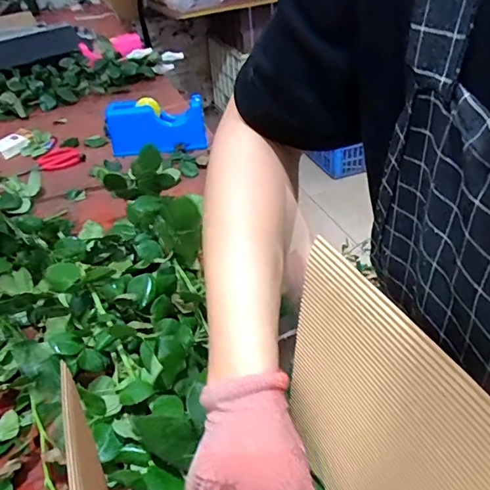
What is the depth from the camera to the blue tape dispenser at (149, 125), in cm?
100.7
